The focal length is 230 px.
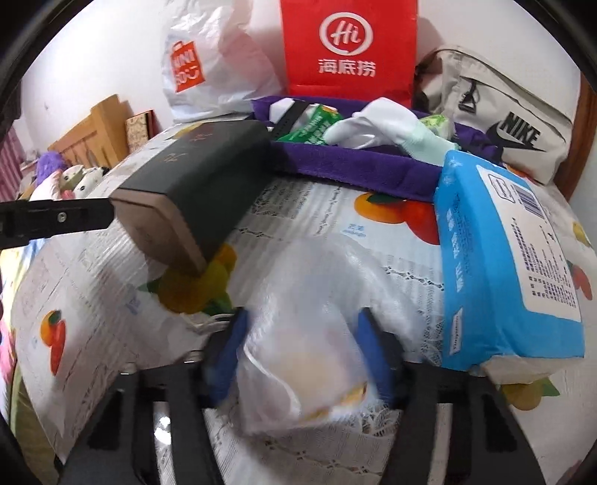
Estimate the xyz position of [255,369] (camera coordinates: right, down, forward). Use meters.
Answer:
(-0.023, 0.056, 0.099)

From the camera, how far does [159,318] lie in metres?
0.124

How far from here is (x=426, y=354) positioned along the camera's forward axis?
0.106m

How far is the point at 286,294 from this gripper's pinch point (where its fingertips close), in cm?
1.7

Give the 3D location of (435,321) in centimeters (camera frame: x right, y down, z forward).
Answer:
(8.0, 4.1, 11.8)

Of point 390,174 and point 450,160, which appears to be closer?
point 450,160

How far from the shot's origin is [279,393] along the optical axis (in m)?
0.093

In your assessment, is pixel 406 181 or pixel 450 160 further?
pixel 406 181

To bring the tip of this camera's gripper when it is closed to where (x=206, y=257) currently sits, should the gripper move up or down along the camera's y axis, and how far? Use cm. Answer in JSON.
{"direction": "up", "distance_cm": 3.4}

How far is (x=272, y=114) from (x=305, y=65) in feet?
0.512

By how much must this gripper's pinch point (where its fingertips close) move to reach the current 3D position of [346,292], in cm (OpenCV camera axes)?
(2.4, -1.4, 0.4)

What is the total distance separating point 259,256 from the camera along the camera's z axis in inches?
6.12

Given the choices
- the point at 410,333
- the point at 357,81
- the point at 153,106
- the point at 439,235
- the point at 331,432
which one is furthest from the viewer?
the point at 153,106

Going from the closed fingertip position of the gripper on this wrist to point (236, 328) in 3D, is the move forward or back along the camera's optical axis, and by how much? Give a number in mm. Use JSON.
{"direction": "back", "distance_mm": 32}

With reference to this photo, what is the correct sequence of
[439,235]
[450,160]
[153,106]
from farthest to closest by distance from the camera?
[153,106]
[439,235]
[450,160]

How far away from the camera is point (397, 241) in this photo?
159 mm

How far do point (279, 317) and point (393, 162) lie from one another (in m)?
0.146

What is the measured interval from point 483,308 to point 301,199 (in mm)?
158

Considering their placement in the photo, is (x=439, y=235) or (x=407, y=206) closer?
(x=439, y=235)

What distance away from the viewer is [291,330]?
0.115 meters

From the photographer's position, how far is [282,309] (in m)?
0.123

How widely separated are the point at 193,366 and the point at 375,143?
22.7cm

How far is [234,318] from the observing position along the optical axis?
4.05 inches

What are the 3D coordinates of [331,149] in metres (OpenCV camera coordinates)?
(0.023, -0.087, 0.177)

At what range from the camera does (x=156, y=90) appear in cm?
49.4

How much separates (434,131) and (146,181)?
0.273 meters
